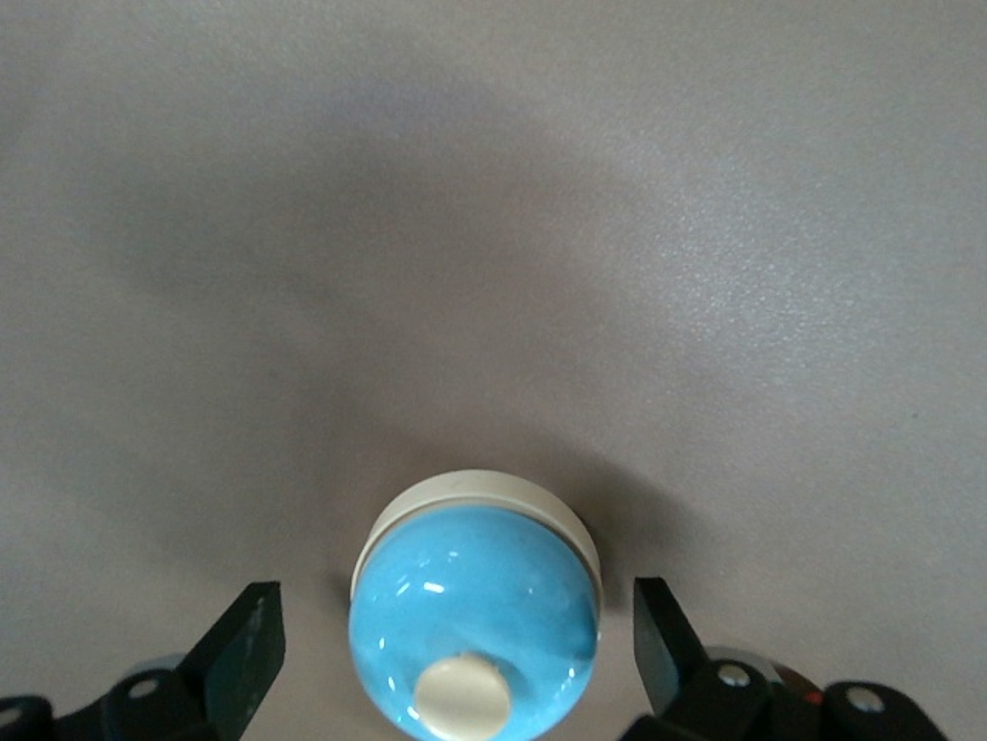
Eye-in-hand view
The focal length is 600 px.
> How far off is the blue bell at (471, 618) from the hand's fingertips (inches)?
1.7 inches
